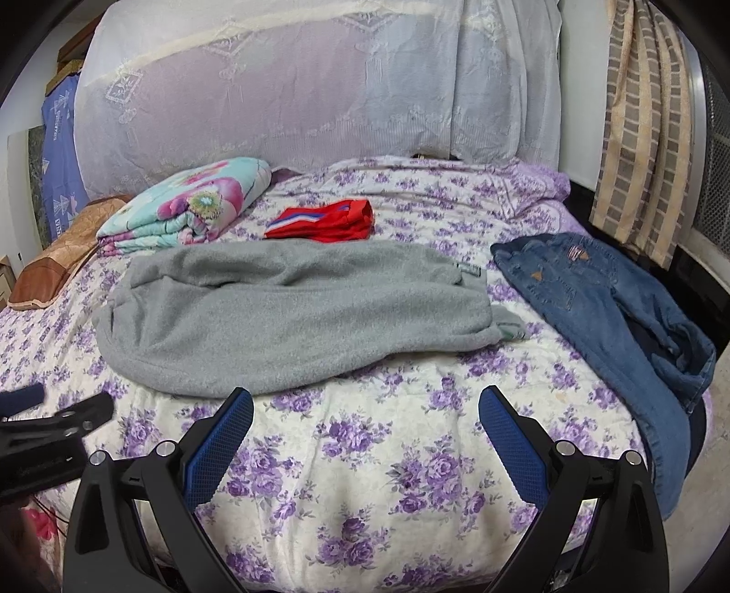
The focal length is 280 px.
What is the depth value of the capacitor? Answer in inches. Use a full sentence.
I'd need a view that shows the capacitor, and this one doesn't.
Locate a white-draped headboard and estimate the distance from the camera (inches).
320,91, 25.6 in
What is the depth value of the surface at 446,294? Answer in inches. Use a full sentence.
Seen from the camera, the surface at 446,294 lies at a depth of 13.6 in.
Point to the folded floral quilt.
192,205
